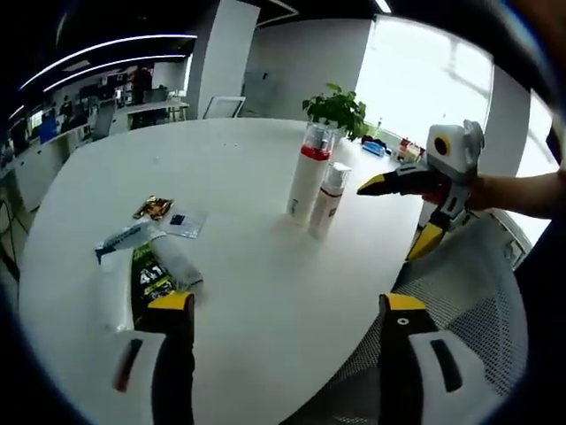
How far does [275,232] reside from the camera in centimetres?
29.5

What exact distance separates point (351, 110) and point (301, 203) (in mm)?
812

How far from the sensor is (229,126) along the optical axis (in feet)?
2.830

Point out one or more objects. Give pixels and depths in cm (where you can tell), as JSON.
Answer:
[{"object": "white squeeze tube", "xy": [172, 259], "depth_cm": 17.6}, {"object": "round white tabletop", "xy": [240, 292], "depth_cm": 19.8}, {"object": "small clear sachet", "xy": [183, 221]}, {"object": "green printed sachet", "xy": [152, 274], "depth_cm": 17.6}]

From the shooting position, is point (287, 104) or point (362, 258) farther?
point (287, 104)

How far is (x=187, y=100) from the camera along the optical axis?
2.381 m

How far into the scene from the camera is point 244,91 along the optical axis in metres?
3.246

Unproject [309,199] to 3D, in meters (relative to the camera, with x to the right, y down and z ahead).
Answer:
(0.038, -0.020, 0.295)

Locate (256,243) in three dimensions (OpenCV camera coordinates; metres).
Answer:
(-0.044, 0.045, 0.268)

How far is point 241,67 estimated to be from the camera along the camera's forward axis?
89.99 inches

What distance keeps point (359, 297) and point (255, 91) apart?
3865 mm

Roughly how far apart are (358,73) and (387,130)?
3.023 feet

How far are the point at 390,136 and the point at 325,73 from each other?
1355 mm

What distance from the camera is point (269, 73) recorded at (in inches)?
108.22

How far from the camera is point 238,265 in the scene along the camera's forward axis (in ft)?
0.755

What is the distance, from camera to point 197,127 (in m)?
0.771

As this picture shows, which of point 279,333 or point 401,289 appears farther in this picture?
point 401,289

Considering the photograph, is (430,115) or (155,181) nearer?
(155,181)
